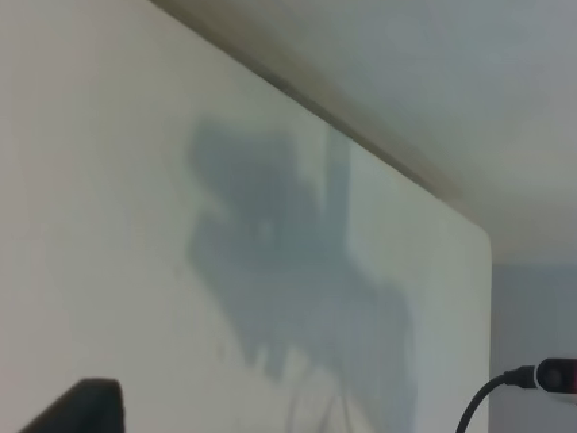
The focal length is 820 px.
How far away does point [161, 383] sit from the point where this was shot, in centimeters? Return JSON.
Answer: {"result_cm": 35.9}
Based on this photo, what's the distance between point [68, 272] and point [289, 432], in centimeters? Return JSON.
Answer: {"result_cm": 19.3}
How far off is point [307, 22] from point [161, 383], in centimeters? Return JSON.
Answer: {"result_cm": 21.5}
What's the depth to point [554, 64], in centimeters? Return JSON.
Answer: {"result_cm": 48.1}
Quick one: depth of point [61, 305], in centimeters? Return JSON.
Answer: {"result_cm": 31.0}
